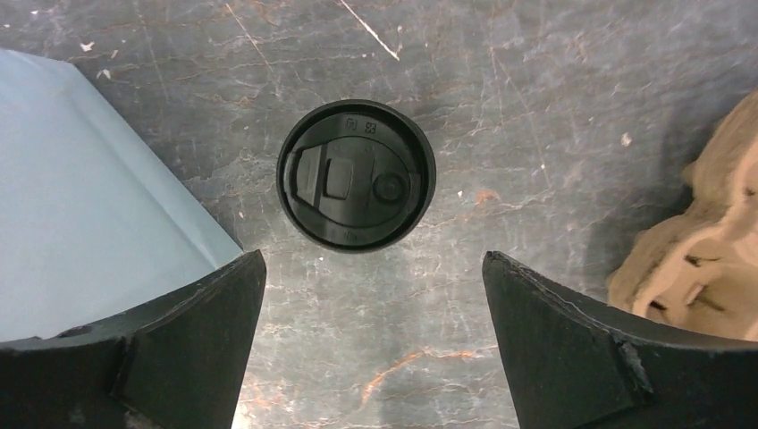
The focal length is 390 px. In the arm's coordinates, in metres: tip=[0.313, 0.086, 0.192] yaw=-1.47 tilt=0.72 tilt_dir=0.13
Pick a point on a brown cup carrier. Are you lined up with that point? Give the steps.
Brown cup carrier: pixel (677, 267)
Spot straight below the gripper: (377, 225)
Error right in the picture ≈ 0.209 m
Error up in the picture ≈ -0.039 m
Picture right, in the arm's axes = (cos(yaw), sin(yaw)) = (cos(-1.47), sin(-1.47)) = (0.101, -0.995)
Picture up, in the arm's axes = (-sin(yaw), cos(yaw)) = (0.995, 0.101)
Move = error right * picture right + error up * picture up = 0.209 * (0.101, -0.995) + (-0.039) * (0.995, 0.101) = (-0.018, -0.212) m
Target = tip + move = (0.313, 0.086) + (-0.018, -0.212) = (0.295, -0.126) m
Length of the move = sqrt((-0.018)^2 + (-0.212)^2) = 0.213 m
Lined up (within 0.02 m)? 0.213 >= 0.02, so no
